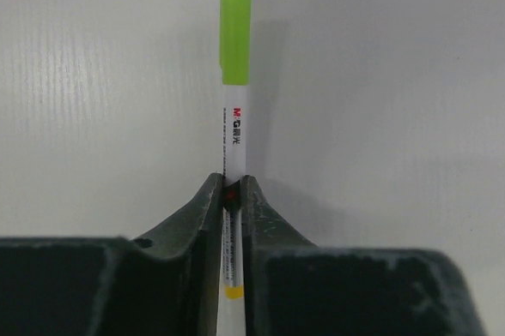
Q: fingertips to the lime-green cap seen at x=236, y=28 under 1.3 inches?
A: No.
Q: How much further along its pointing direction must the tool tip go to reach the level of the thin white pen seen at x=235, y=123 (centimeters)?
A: 1.9 centimeters.
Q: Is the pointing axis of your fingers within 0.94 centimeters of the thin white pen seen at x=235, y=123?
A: No.
